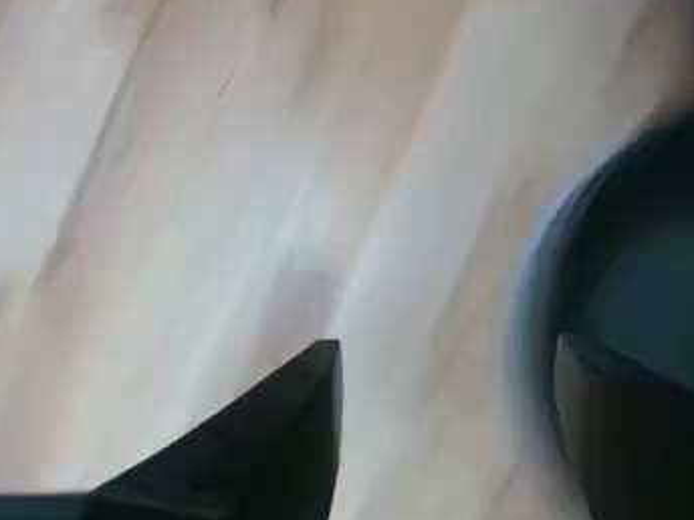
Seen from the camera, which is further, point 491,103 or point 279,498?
point 491,103

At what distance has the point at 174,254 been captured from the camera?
0.298 metres

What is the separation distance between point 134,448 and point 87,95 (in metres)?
0.161

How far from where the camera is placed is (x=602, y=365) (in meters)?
0.089

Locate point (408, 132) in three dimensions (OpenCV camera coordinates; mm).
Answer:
(27, -56, 284)

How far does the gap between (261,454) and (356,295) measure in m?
0.221

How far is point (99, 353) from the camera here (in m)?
0.302

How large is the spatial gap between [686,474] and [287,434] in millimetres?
42

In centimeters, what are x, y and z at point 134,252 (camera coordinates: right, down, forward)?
(-9.5, -0.3, 30.0)

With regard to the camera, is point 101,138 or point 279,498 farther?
point 101,138

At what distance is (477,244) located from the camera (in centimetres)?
28.0

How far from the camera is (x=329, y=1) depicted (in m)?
0.288

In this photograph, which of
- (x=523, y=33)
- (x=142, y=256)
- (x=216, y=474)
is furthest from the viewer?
(x=142, y=256)

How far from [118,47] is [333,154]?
0.364 ft

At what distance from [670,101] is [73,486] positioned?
12.37 inches

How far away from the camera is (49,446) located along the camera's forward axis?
0.305 meters

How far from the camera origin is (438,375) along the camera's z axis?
282 mm

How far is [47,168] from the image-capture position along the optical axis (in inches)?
12.01

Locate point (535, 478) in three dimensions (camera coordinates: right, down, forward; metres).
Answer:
(0.081, 0.094, 0.277)

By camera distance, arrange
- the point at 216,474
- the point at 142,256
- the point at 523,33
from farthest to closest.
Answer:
1. the point at 142,256
2. the point at 523,33
3. the point at 216,474

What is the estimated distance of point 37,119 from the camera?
1.002ft

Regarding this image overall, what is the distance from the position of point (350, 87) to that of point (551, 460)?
18.4 centimetres
